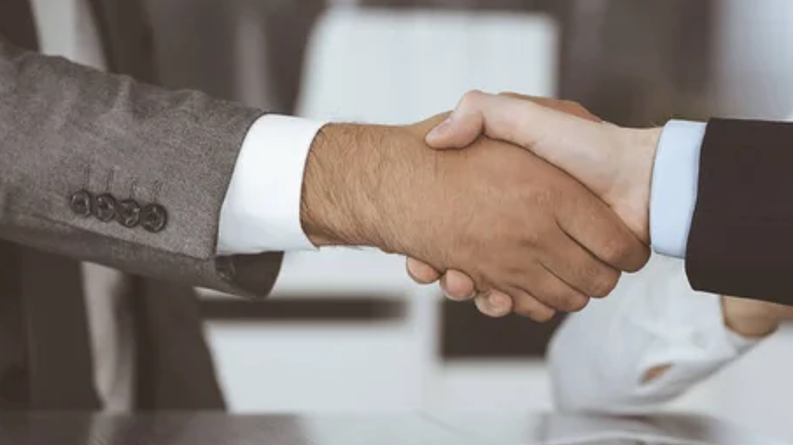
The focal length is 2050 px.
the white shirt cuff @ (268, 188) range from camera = 4.0 feet.
